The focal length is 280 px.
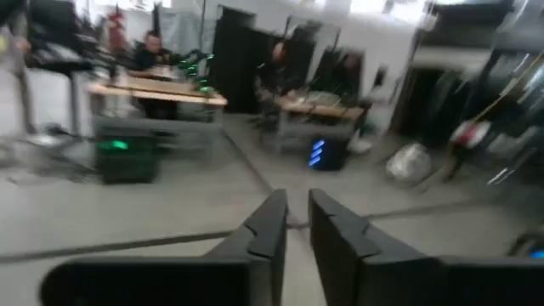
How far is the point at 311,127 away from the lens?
4.105 metres

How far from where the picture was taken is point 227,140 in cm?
443.5

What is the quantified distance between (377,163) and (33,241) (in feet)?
14.852

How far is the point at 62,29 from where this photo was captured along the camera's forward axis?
237.8 centimetres

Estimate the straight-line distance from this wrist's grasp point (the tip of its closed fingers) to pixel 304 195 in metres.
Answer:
3.135

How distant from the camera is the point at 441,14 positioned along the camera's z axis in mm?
4730

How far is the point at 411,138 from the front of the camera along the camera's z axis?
214.82 inches

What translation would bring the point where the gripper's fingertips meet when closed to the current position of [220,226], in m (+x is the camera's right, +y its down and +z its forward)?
(-0.466, 0.582, 2.245)

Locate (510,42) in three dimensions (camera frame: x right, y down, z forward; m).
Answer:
(3.611, -1.730, 4.153)

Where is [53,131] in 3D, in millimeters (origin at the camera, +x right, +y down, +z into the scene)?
(-2345, -267, 2902)

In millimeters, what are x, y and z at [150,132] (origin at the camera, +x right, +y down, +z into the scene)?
(-1220, -239, 2721)

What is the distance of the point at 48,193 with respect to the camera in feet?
7.563

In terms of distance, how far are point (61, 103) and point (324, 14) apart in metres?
4.014

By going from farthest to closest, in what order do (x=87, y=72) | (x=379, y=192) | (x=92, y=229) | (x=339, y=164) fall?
(x=339, y=164) → (x=379, y=192) → (x=87, y=72) → (x=92, y=229)

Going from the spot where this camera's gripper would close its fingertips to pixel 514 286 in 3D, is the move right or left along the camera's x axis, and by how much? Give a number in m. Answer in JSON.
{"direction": "right", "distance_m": 0.022}

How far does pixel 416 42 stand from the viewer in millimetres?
5088

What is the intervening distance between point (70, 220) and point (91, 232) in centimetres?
22.5

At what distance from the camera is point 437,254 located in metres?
2.494

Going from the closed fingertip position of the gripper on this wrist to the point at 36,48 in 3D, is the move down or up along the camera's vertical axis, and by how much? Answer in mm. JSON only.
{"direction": "up", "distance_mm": 936}

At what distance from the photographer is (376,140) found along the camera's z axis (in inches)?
225.09

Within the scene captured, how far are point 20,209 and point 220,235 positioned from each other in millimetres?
1512

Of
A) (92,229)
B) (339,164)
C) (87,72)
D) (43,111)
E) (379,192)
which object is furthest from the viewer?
(339,164)

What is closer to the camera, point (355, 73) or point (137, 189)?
point (137, 189)

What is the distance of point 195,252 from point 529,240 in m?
2.514

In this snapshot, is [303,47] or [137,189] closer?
[137,189]

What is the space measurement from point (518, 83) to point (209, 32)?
467.0 centimetres

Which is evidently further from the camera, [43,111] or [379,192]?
[379,192]
